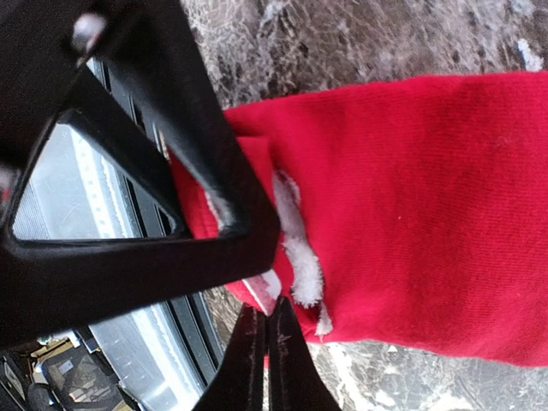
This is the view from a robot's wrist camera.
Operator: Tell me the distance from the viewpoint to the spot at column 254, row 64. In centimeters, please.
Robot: About 8.4 centimeters.
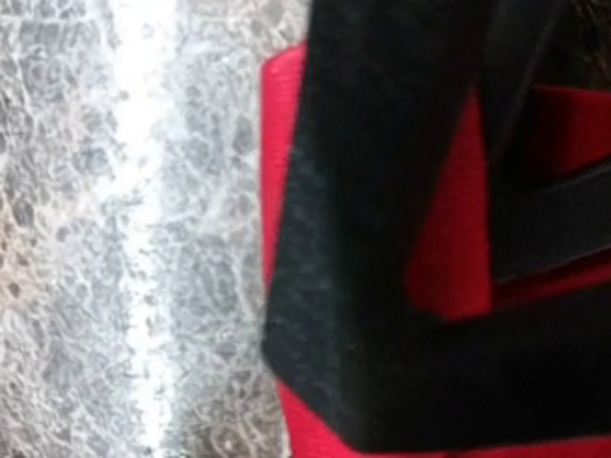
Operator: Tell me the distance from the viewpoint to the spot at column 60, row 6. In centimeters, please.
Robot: About 9.1 centimeters.
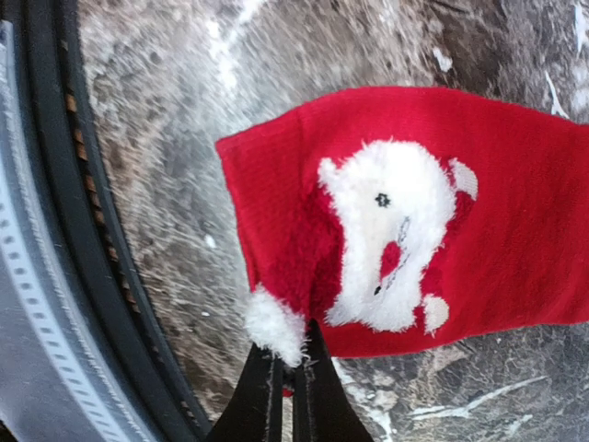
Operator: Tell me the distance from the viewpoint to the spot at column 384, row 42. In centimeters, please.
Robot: About 8.6 centimeters.
